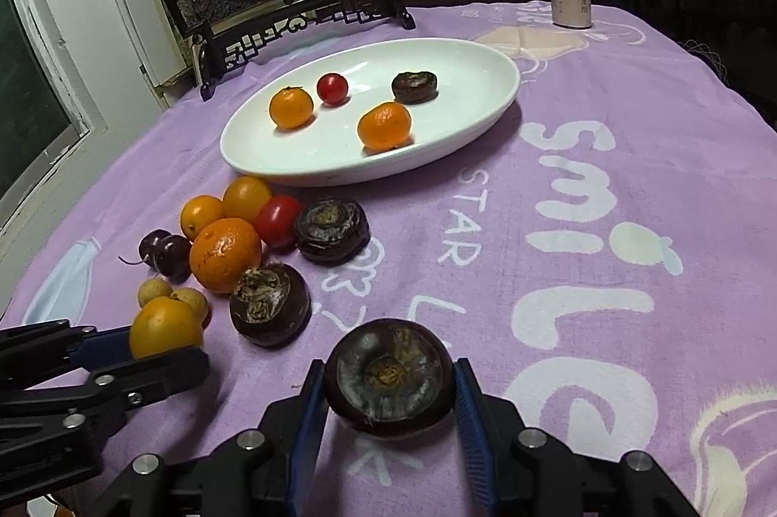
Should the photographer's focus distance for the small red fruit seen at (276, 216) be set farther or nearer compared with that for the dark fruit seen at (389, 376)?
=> farther
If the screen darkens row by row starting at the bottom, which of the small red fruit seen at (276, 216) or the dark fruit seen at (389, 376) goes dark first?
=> the dark fruit
